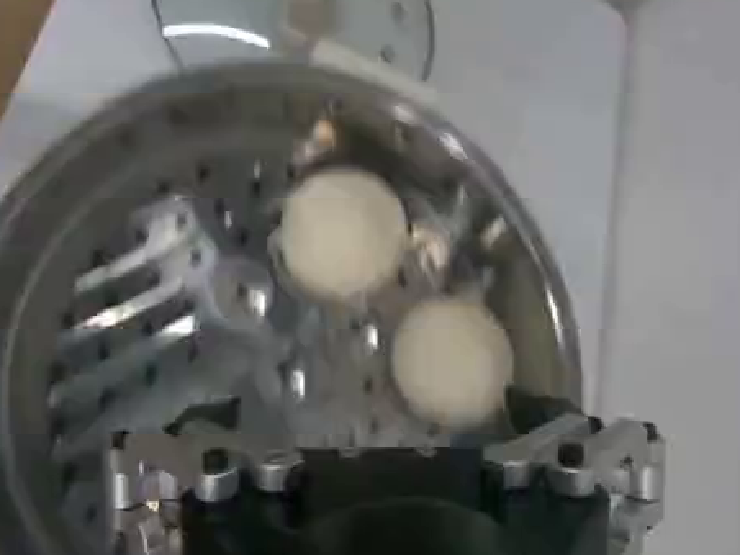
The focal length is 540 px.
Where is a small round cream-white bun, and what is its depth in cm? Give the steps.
Position in the image: (452, 351)
Opposite edges: (451, 297), (451, 428)
Span in the image = 428 - 297 = 131 px
Actual span ≈ 7.5 cm
Distance = focal length * actual span / span in the image = 540 * 7.5 / 131 = 30.9 cm
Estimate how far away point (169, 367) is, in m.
0.284
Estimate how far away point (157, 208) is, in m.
0.302
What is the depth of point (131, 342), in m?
0.281
